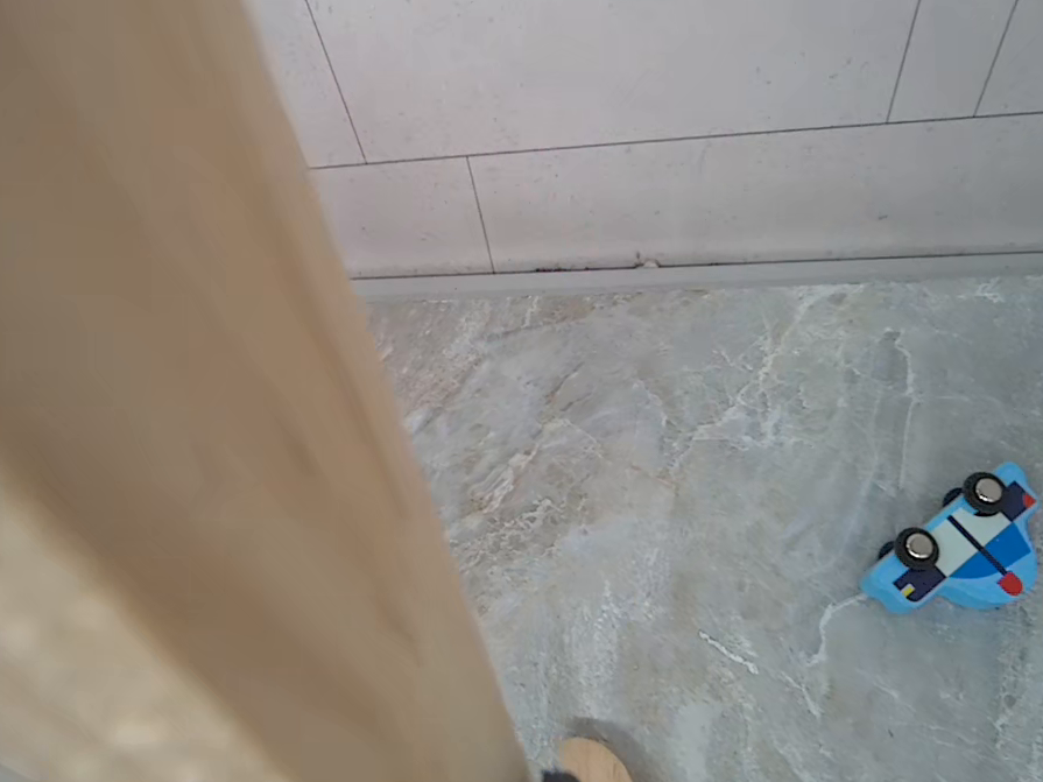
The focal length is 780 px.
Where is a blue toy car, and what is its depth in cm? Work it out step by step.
Position in the image: (965, 558)
Edges: (902, 611), (1036, 503)
Apparent span = √((1036 - 902)² + (611 - 503)²) = 172 px
Real span ≈ 7.4 cm
Distance = focal length · real span / apparent span = 780 · 7.4 / 172 = 33.6 cm
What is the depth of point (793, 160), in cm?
41.2
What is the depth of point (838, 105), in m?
0.39
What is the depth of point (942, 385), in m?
0.39
